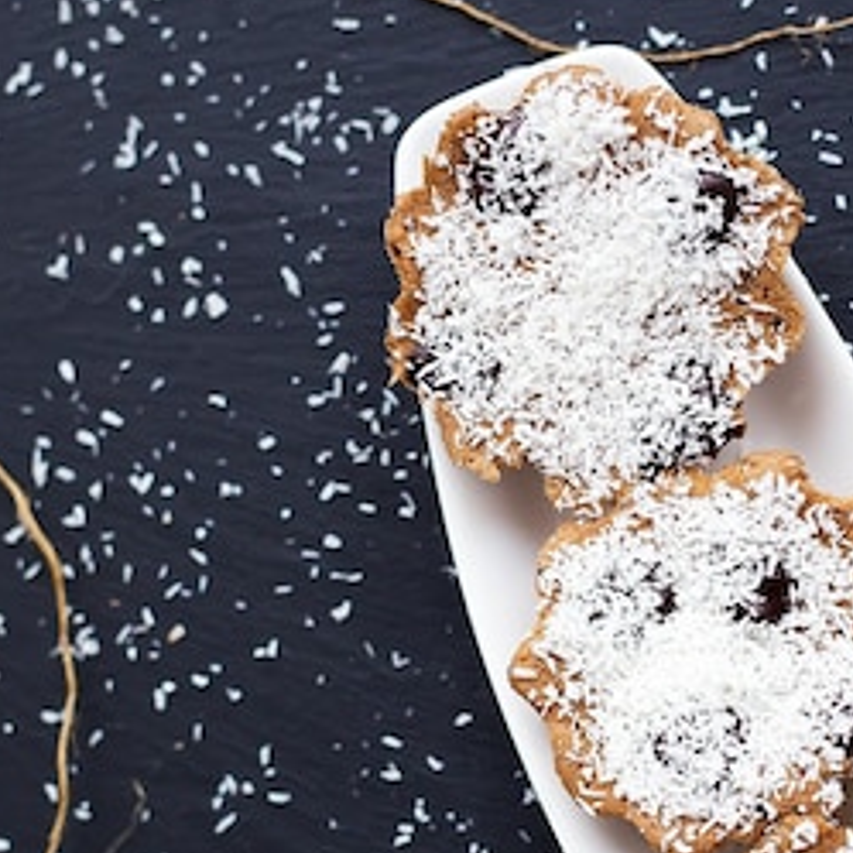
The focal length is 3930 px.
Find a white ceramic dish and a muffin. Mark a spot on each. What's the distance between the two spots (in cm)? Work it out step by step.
White ceramic dish: at (837, 460), depth ≈ 65.1 cm
Muffin: at (590, 286), depth ≈ 63.4 cm
Gap across the image ≈ 4.9 cm
Depth gap = 65.1 - 63.4 = 1.7 cm
Total distance = sqrt(gap across the image^2 + depth gap^2) = sqrt(4.9^2 + 1.7^2) = 5.2 cm
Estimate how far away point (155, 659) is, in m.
0.674
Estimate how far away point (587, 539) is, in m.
0.634
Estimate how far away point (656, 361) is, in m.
0.637
